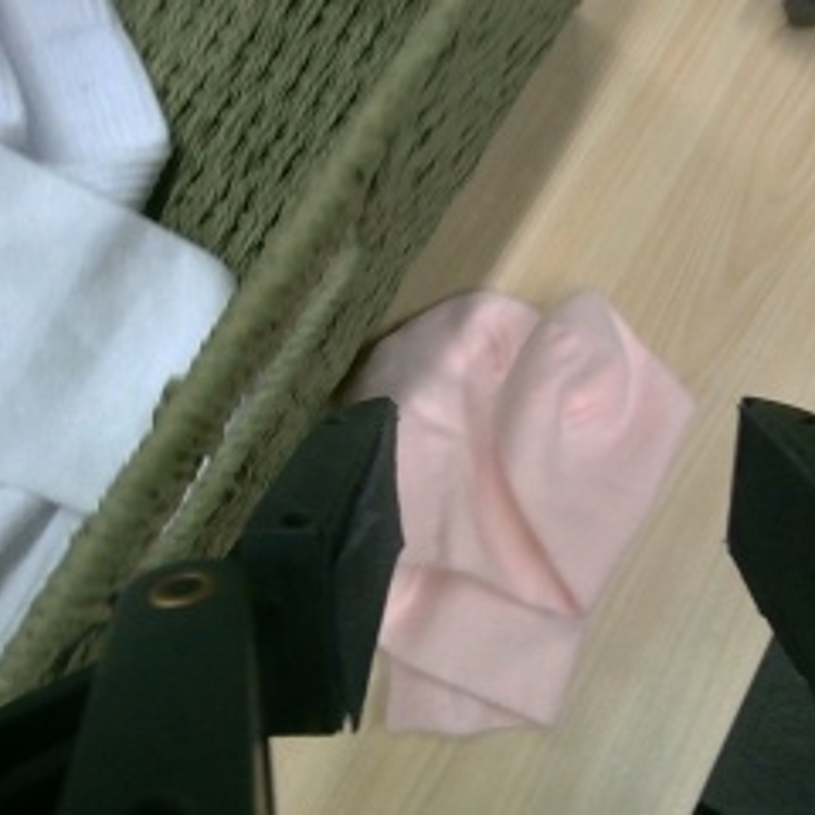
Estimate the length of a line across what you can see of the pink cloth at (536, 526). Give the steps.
Actual size ≈ 13.4 cm
Edge pixels: (515, 299), (554, 715)
Size in pixels = √((554 − 515)² + (715 − 299)²) = 418 px
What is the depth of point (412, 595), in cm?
21.9
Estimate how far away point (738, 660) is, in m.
0.250
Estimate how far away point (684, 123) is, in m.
0.275
